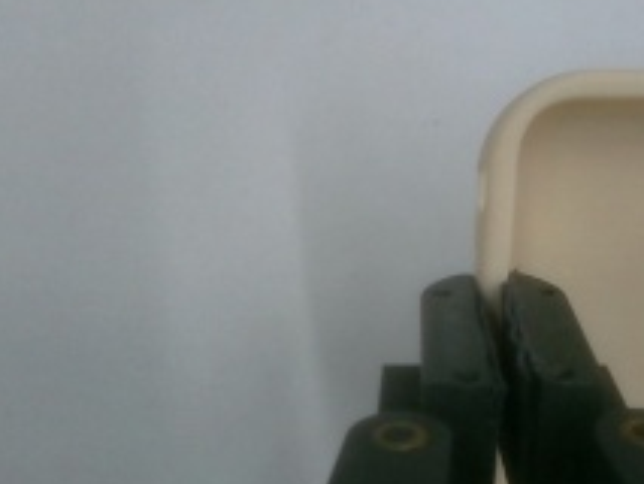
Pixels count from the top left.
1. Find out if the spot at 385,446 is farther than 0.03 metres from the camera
Yep
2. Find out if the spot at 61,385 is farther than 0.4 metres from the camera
Nope
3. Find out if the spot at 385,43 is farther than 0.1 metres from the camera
Yep
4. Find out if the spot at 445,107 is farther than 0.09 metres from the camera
Yep
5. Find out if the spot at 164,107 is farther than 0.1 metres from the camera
Yep
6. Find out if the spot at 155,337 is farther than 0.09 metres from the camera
Yep
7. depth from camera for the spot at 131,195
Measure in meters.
0.174 metres
